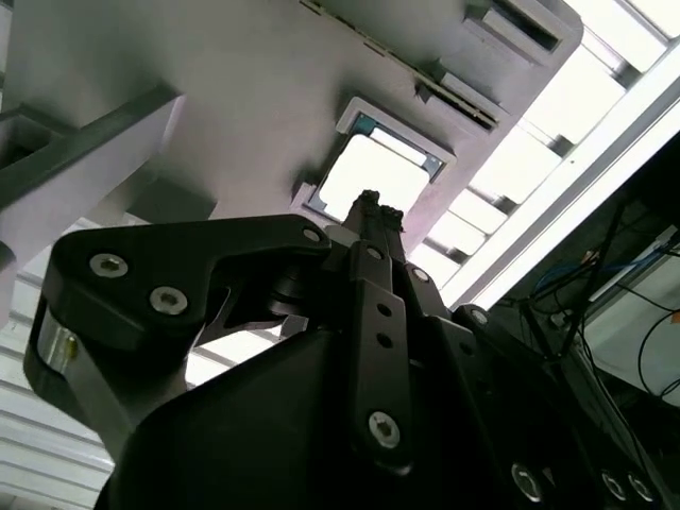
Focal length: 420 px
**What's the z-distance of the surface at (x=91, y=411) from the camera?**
7.2 cm

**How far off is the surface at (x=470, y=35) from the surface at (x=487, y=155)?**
5.6 cm

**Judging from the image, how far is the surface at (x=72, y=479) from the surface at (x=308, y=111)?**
42.1 cm

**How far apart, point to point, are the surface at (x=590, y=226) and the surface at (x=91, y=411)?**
135.0 cm

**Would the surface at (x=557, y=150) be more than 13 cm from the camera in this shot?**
yep

